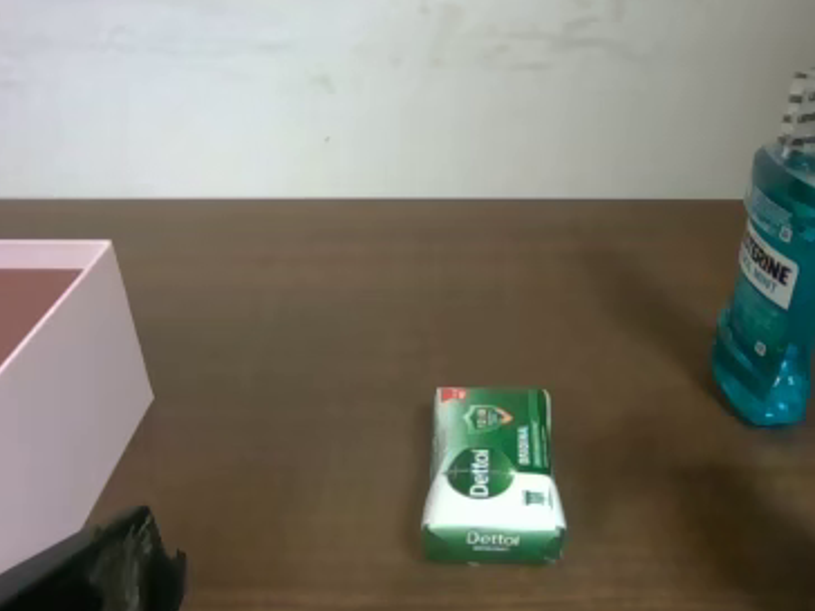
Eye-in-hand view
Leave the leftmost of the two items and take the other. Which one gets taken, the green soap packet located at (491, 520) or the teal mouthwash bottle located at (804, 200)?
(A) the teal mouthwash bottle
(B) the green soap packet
A

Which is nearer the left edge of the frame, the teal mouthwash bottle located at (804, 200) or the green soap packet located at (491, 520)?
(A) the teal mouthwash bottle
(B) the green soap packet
B

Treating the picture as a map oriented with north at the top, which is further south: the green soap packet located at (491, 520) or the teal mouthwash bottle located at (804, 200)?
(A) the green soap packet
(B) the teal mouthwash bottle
A

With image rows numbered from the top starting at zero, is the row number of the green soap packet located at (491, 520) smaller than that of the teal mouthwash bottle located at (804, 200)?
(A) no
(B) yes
A

